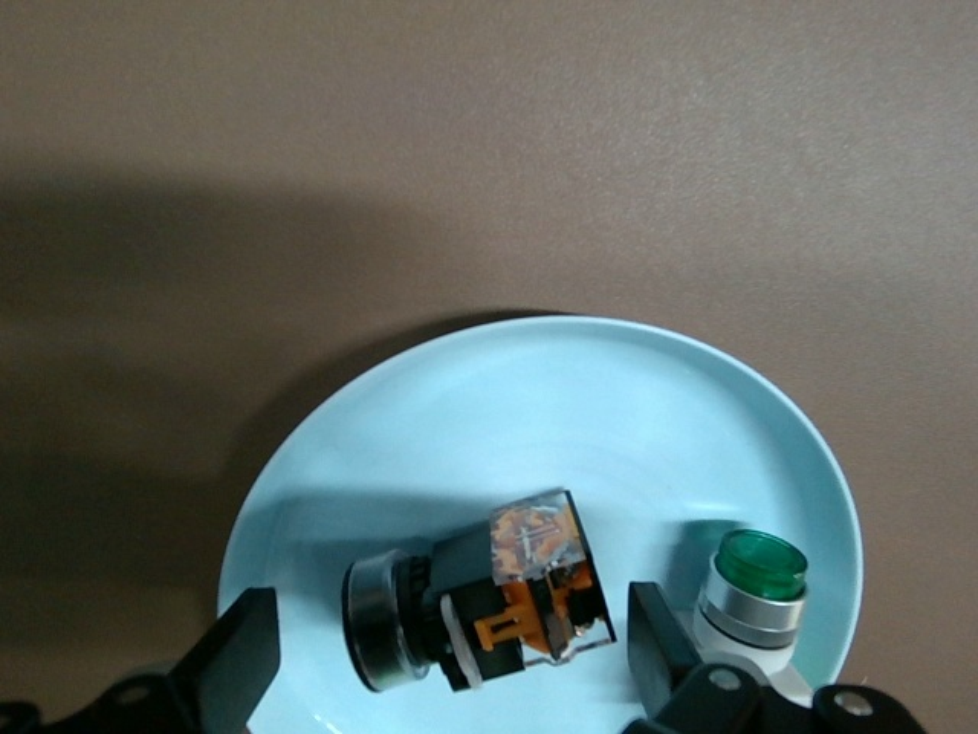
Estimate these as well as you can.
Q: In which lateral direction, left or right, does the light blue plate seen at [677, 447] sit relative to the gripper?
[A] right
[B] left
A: [A]
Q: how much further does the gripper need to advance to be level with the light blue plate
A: 0.5 inches
